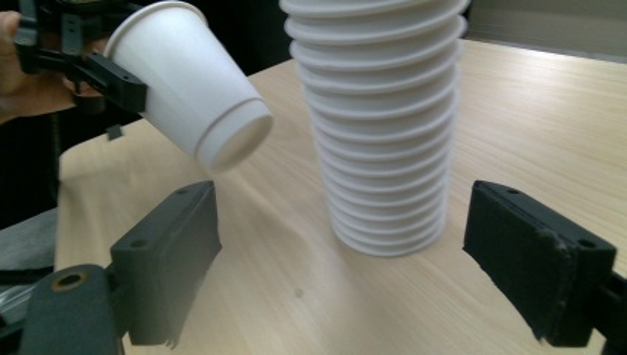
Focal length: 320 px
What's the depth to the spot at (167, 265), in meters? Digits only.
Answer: 0.061
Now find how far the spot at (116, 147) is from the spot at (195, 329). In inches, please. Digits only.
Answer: 12.9
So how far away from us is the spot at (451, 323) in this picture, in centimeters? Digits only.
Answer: 17.9
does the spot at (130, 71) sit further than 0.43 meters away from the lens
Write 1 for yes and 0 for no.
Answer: 0
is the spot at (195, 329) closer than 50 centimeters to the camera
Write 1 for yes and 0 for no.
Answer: 1
